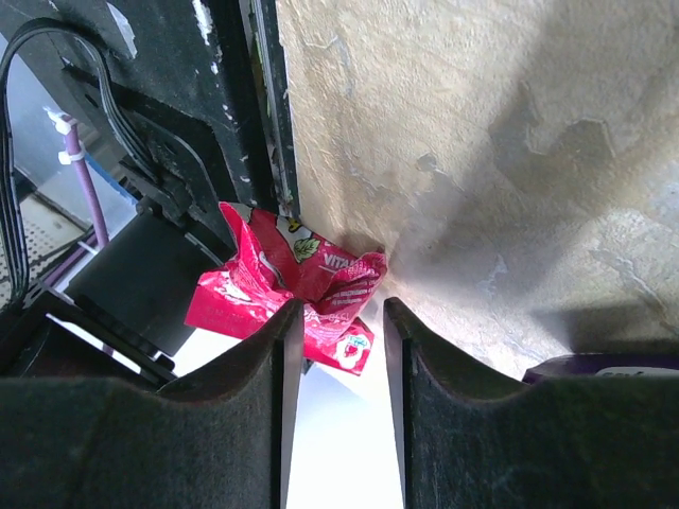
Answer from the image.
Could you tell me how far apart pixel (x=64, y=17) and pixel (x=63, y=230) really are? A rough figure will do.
626 millimeters

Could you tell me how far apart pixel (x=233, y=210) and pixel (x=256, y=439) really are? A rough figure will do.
105 millimeters

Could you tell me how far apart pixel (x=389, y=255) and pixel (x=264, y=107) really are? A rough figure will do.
63 millimeters

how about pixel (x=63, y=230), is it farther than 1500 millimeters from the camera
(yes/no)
no

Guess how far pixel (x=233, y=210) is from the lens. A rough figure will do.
156 millimeters

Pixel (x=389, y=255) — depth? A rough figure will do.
146 millimeters

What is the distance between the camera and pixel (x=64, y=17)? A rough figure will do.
130 millimeters

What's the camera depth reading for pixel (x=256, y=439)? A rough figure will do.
66 millimeters

